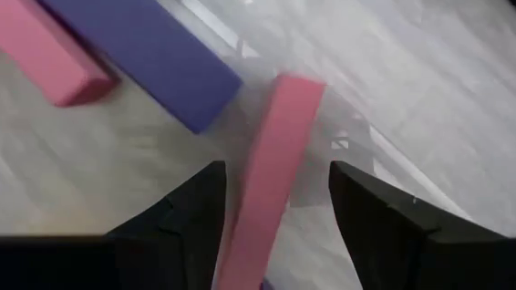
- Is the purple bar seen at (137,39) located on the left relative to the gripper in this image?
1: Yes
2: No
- 1
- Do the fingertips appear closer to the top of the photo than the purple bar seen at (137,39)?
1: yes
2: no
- 2
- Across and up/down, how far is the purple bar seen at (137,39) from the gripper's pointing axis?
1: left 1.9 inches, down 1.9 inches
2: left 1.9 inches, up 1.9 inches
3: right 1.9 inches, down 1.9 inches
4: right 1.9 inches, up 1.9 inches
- 2
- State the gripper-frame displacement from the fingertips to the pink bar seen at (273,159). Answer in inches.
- left 0.1 inches, up 0.4 inches, back 0.2 inches
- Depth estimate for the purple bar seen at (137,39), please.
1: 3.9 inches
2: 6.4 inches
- 1
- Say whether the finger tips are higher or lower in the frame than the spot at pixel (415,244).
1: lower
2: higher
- 2
